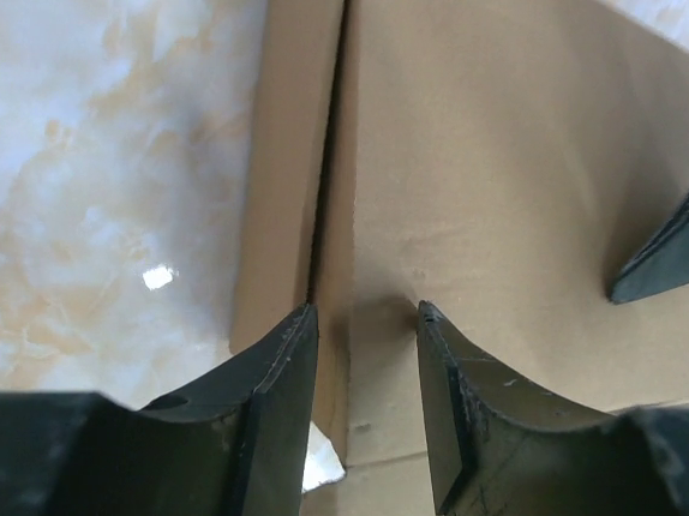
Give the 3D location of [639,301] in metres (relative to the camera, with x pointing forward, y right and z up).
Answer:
(0.206, 0.134, -0.020)

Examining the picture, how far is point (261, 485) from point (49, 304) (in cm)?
14.5

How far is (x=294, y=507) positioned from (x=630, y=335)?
0.567ft

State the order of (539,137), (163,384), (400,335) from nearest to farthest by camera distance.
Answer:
(400,335) < (539,137) < (163,384)

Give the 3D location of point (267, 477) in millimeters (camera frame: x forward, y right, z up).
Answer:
(79, -13, -37)

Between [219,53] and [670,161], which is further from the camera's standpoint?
[670,161]

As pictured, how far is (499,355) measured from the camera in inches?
6.78

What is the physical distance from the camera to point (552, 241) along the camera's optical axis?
0.185m

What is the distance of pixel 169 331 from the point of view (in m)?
0.206

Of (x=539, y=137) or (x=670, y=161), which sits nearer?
(x=539, y=137)

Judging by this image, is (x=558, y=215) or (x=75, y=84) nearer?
(x=75, y=84)

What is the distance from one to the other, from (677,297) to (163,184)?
0.788 ft

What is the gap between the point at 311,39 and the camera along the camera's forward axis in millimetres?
162

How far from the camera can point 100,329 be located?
19.2 centimetres

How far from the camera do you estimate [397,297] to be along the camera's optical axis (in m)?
0.151

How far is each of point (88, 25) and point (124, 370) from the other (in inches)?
5.24

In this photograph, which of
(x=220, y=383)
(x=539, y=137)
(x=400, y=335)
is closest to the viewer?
(x=220, y=383)

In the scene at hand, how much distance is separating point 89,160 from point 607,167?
8.38 inches

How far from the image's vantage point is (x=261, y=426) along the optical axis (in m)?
0.074

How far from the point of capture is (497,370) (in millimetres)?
91

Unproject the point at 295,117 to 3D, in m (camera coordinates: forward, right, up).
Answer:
(0.169, -0.017, 0.051)

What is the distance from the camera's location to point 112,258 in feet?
0.613

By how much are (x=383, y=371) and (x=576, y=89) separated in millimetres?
149
